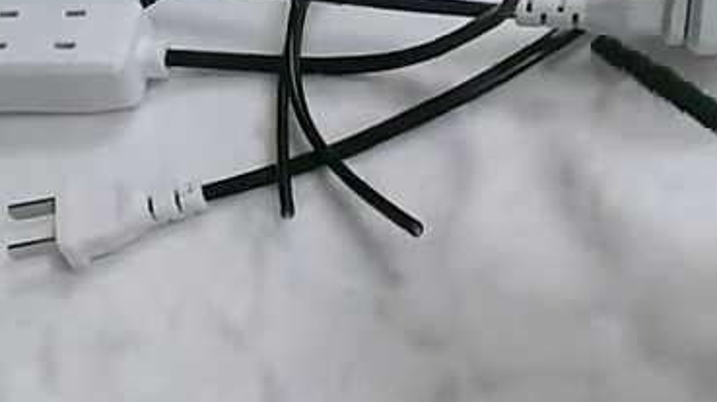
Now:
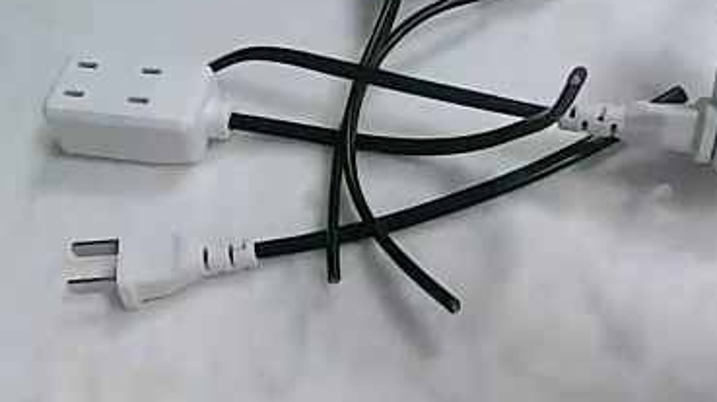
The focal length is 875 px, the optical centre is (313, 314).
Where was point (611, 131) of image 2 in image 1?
[573, 22]
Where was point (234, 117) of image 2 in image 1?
[170, 53]
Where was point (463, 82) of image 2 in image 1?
out of view
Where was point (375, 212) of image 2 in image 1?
[328, 139]
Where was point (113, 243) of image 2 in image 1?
[50, 202]
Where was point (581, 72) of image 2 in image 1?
out of view
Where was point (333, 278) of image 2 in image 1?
[287, 214]
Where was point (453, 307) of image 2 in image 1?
[416, 231]
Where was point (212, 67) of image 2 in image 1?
[143, 2]
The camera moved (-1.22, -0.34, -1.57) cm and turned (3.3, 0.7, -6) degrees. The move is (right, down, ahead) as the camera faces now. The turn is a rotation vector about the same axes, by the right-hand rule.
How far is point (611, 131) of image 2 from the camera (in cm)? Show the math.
Match in image 1: (573, 22)
Lens distortion: small
Corrected for the turn = (573, 22) rotated by (-3.3, -0.7, 6) degrees = (583, 105)
Disparity in x = 583 - 611 = -28 px
Pixels from centre = 583 - 313 = 270 px
Depth = (focal length · move right - pixels from centre · move ahead) / disparity = (875 · (-1.22) - 270 · (-1.57)) / (-28) = (-1067.5 - (-423.9)) / (-28) = -643.6 / (-28) = 23.0 cm
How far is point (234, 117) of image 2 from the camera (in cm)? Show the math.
Match in image 1: (170, 53)
Lens distortion: small
Corrected for the turn = (170, 53) rotated by (-3.3, -0.7, 6) degrees = (186, 93)
Disparity in x = 186 - 234 = -48 px
Pixels from centre = 186 - 313 = -127 px
Depth = (focal length · move right - pixels from centre · move ahead) / disparity = (875 · (-1.22) - (-127) · (-1.57)) / (-48) = (-1067.5 - 199.39) / (-48) = -1266.89 / (-48) = 26.4 cm
